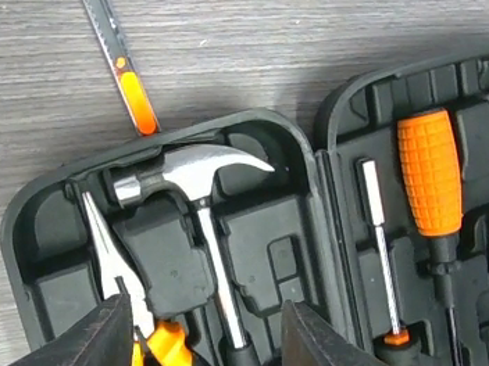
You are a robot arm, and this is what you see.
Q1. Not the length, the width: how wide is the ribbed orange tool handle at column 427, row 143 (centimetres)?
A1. 2.6 cm or so.

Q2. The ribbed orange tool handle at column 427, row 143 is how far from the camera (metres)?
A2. It's roughly 0.267 m from the lens.

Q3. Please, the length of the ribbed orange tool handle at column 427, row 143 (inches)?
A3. 2.5 in, roughly.

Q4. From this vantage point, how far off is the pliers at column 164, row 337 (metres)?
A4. I'd say 0.260 m.

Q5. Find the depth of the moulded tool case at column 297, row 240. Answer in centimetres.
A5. 26.6 cm, roughly.

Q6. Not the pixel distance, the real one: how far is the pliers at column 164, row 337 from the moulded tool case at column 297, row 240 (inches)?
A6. About 3.1 in apart.

